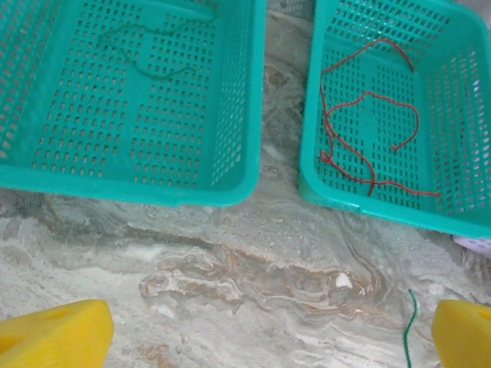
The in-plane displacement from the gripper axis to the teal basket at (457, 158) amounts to 10 in right and 3 in down.
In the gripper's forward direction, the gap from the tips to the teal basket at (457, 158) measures 14 in.
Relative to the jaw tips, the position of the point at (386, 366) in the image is lower.
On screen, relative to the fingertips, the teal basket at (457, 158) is higher.
